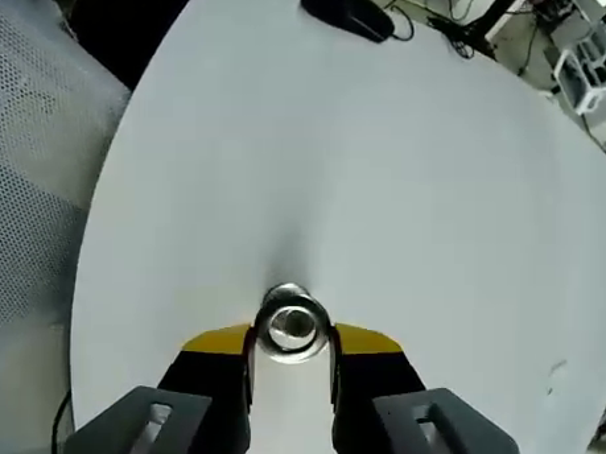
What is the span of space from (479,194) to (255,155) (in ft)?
0.748

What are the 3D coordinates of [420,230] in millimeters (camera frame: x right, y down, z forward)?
(103, 4, 231)

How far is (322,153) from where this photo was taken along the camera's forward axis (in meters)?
0.227

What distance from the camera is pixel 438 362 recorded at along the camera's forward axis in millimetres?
216

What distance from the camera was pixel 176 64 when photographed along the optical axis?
0.220 m

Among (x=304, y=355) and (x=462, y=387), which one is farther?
(x=462, y=387)

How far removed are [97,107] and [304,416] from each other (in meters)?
0.328

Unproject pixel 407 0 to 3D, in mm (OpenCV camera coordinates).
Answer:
(731, -1452, 1290)

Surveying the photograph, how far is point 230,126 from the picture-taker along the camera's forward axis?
0.218 meters

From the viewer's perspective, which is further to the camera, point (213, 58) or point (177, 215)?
point (213, 58)

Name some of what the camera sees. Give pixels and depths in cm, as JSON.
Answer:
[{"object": "washer", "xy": [291, 324], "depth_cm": 13.4}]

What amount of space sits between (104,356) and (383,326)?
0.233 metres

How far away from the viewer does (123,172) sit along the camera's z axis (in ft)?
0.645

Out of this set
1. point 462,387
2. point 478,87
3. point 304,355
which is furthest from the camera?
point 478,87

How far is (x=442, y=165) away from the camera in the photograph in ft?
0.806

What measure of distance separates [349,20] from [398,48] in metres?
0.069

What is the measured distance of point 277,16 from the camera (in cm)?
24.7

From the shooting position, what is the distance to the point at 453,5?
1.204m
